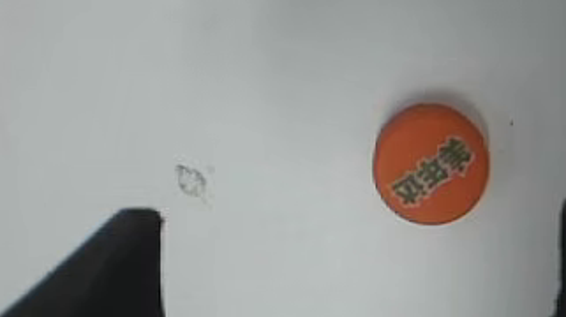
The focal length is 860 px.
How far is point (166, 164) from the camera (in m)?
0.231
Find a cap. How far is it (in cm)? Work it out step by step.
Position in the image: (429, 159)
Edge pixels: (431, 103), (431, 224)
Apparent size = 224 - 103 = 121 px
Physical size ~ 3.1 cm
Depth = focal length * physical size / apparent size = 860 * 3.1 / 121 = 22.0 cm
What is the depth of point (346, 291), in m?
0.234
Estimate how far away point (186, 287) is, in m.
0.237
